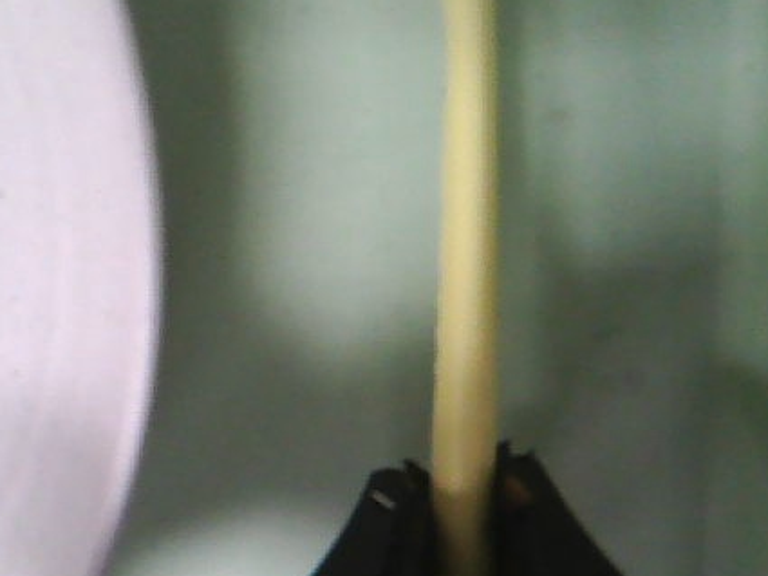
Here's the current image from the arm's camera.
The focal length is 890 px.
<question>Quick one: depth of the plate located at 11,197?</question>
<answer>About 5 inches</answer>
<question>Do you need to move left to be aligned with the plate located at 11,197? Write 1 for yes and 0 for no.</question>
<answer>1</answer>
